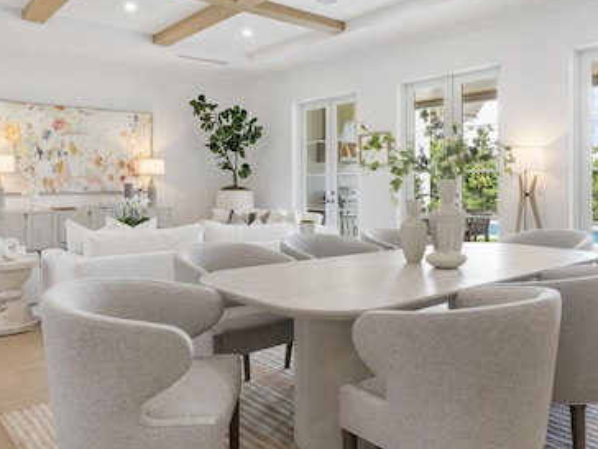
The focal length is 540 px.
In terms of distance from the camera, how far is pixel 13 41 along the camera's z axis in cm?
669

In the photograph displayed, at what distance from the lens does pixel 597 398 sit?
75.6 inches

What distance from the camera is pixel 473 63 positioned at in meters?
5.74

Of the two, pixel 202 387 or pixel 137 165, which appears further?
pixel 137 165

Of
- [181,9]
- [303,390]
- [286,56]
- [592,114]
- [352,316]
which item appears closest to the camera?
[352,316]

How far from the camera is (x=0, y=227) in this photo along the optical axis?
6844 millimetres

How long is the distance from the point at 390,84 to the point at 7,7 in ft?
14.2

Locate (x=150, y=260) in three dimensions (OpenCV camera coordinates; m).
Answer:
(-1.06, 0.25, 4.01)

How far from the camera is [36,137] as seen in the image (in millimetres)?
7374

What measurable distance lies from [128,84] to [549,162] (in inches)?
234

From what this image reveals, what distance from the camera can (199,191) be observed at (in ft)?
29.2

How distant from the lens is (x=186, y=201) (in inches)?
345

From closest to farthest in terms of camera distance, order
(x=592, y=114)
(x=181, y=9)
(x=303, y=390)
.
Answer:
(x=303, y=390) → (x=592, y=114) → (x=181, y=9)

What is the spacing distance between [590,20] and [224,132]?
533 cm

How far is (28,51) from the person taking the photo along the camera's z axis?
23.5 ft

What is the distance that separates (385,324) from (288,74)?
24.1ft

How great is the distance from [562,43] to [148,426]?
5.04 meters

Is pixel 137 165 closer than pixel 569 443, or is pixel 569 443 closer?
pixel 569 443

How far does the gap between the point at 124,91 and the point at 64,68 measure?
0.83m

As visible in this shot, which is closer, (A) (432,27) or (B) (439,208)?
(B) (439,208)

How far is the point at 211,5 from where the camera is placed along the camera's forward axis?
560cm

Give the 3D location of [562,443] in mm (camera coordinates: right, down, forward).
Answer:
(1105, 909, 2262)

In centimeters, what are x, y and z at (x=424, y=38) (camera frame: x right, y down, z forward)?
(150, -221, 620)
